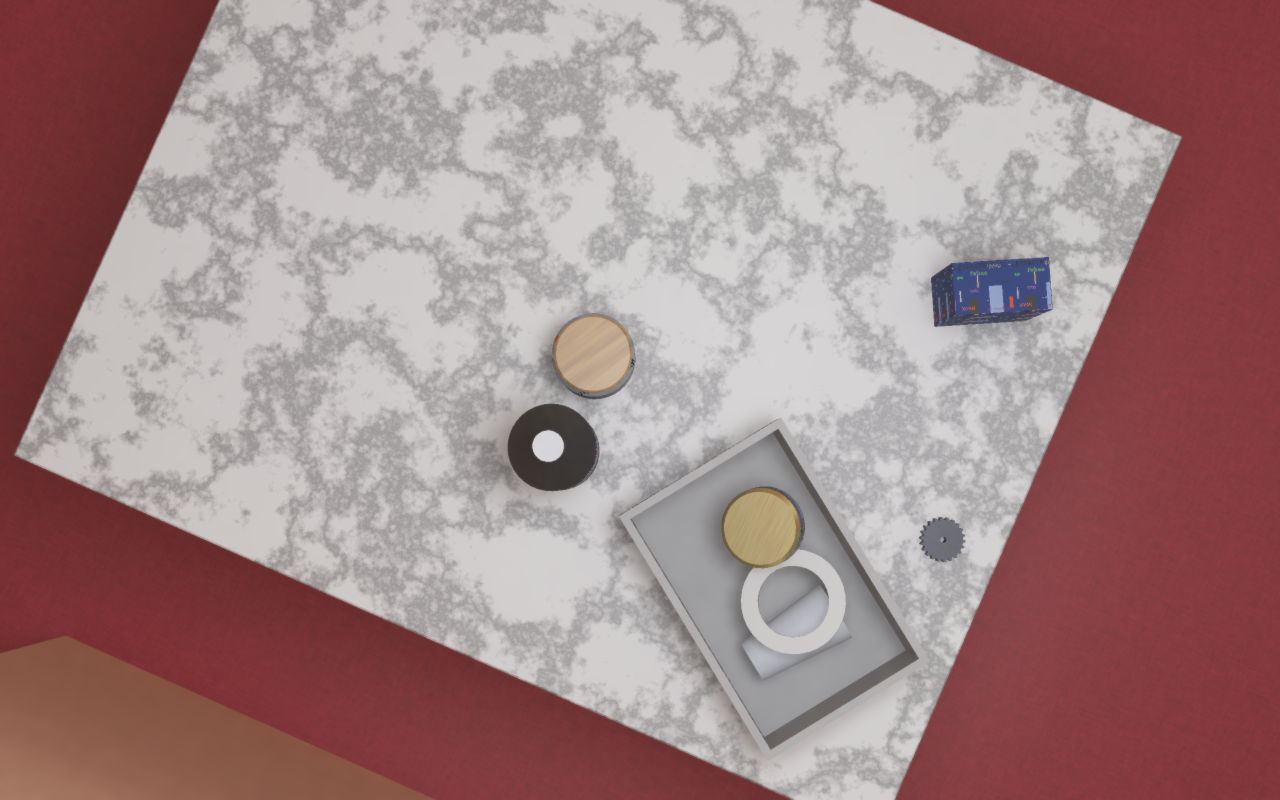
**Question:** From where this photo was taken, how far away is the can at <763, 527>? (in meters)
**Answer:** 2.31 metres from the camera.

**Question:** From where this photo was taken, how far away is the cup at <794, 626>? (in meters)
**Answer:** Roughly 2.36 metres.

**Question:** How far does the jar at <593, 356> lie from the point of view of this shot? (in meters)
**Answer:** 2.33 metres, roughly.

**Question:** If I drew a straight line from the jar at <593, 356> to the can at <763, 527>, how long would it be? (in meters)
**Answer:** Approximately 0.26 metres.

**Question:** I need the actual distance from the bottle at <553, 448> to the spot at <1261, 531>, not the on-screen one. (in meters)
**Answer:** About 1.40 metres, straight-line.

